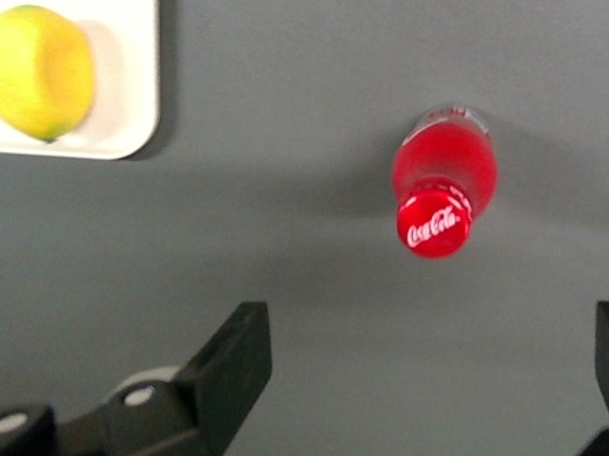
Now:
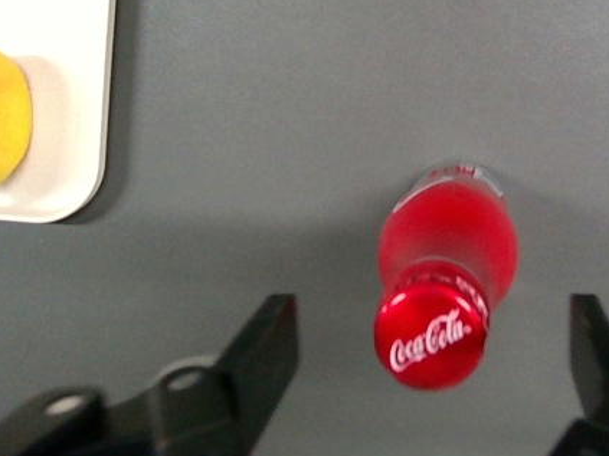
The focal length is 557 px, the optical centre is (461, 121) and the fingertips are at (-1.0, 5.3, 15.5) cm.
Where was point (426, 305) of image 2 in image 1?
[430, 203]
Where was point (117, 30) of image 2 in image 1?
out of view
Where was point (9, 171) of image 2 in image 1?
[79, 118]
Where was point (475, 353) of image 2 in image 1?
[463, 235]
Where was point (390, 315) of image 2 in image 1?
[407, 211]
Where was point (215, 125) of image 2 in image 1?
[248, 77]
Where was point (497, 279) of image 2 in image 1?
[480, 193]
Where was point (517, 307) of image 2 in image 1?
[500, 220]
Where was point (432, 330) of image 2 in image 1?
[435, 219]
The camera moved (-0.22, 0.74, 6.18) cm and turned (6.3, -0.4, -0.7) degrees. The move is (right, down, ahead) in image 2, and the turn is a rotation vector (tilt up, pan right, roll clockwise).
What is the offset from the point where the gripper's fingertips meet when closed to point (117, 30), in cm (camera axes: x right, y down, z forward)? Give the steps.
Match in image 1: out of view, so can't triangulate
Depth by eye: about 30.7 cm
Right of the camera: about -19.2 cm
Down from the camera: about -5.1 cm
From the fingertips = (right, down, depth) - fingertips = (-19.2, -5.1, 30.7) - (-1.0, 5.3, 15.5) = (-18.2, -10.4, 15.2) cm
Between the fingers? no
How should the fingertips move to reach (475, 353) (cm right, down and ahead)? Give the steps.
Match in image 1: (463, 235)
Lens distortion: small
Without the rotation = (463, 235) rotated by (-6.3, 0.4, 0.7) degrees = (465, 301)
Shift in y = 301 - 353 = -52 px
Pixels from centre = 301 - 121 = 180 px
Depth = (focal length * move down - pixels from centre * move ahead) / shift = (557 * 0.74 - 180 * 6.18) / (-52) = (412.18 - 1112.4) / (-52) = -700.22 / (-52) = 13.5 cm
Right of the camera = (x - centre x) * depth / focal length = (475 - 461) * 13.5 / 557 = 0.3 cm
Down from the camera = (y - centre y) * depth / focal length = (353 - 121) * 13.5 / 557 = 5.6 cm
From the fingertips = (right, down, depth) - fingertips = (0.3, 5.6, 13.5) - (-1.0, 5.3, 15.5) = (1.3, 0.3, -2.0) cm
Between the fingers? yes
